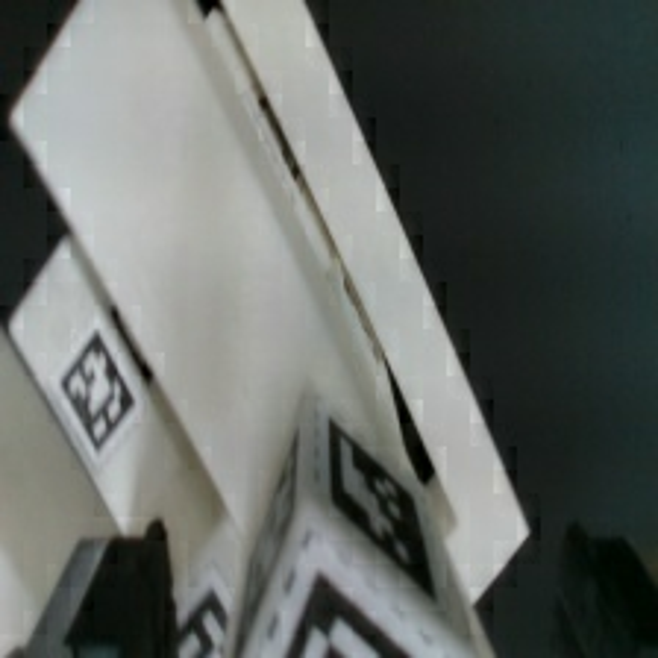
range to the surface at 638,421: 0.205 m
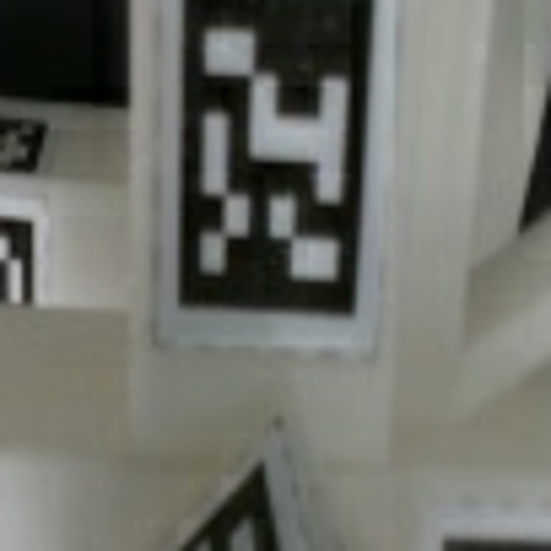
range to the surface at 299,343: 0.097 m
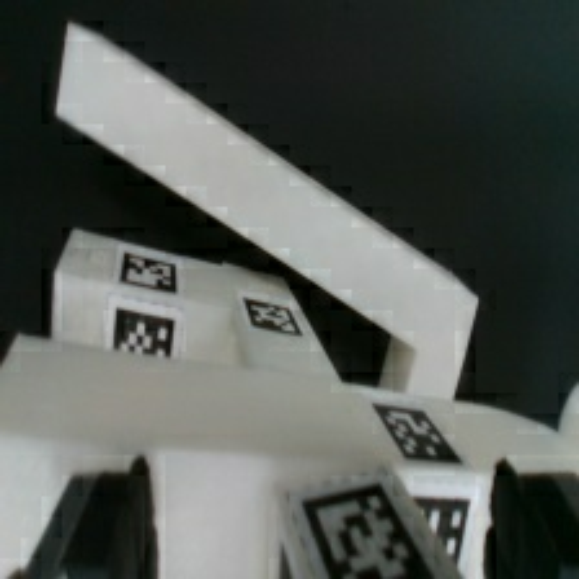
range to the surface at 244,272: 0.185 m
